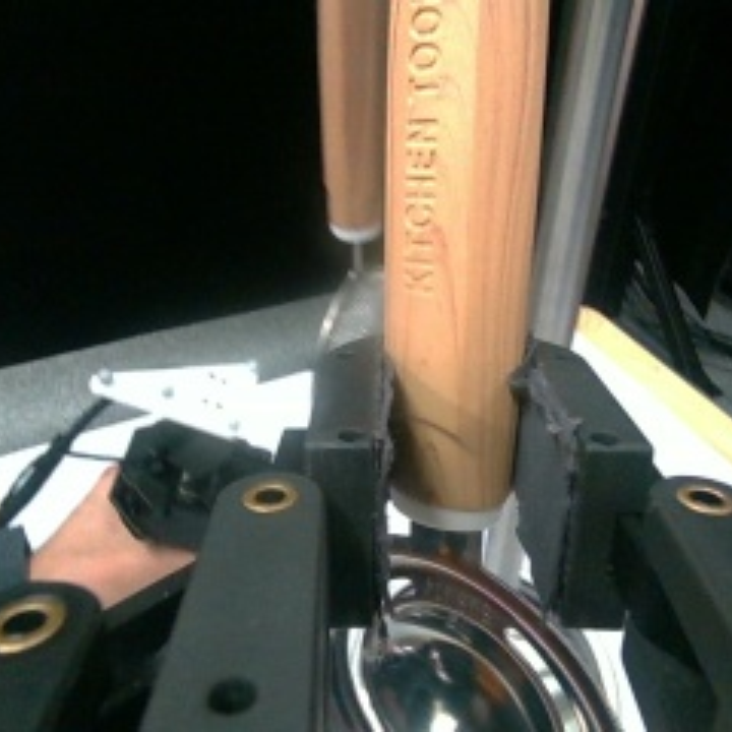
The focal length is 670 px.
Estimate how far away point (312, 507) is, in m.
0.069
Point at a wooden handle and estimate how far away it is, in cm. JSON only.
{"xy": [468, 44], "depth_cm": 8.4}
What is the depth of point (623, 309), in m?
1.701
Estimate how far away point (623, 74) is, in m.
0.162
